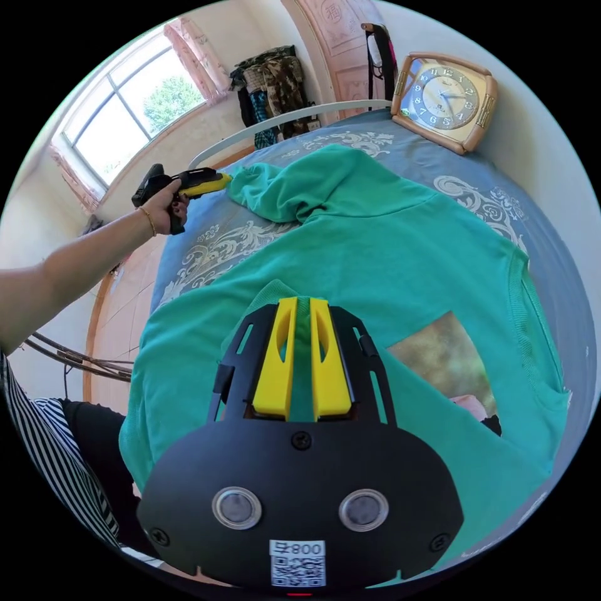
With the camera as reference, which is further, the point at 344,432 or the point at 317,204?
the point at 317,204

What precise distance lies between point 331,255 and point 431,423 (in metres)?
0.215

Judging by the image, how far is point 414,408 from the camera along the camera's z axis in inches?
5.02

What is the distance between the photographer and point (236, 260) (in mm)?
264

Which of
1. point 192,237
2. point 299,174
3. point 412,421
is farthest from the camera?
point 192,237

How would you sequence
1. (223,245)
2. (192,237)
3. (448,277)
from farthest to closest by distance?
1. (192,237)
2. (223,245)
3. (448,277)

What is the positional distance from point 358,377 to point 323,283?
141mm

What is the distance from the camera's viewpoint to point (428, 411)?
0.122 metres

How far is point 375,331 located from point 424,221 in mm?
183

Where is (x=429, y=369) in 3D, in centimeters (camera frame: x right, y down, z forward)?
(12.5, 6.3, 13.9)

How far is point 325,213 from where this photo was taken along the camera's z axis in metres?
0.227

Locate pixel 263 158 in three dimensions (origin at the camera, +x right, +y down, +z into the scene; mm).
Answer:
(-124, -464, 431)

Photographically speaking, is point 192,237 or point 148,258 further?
point 148,258

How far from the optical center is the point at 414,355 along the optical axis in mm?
149

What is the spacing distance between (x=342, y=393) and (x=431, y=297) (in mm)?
168

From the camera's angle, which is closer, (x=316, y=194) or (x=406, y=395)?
(x=406, y=395)

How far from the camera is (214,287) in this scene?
0.224 meters

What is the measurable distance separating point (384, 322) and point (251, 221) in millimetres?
281

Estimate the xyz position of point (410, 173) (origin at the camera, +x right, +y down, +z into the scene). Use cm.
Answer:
(22.3, -27.3, 26.0)

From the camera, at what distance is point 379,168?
241mm

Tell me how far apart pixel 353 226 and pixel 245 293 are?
167 mm

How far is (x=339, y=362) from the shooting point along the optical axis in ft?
0.249

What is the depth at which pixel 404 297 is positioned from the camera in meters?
0.172
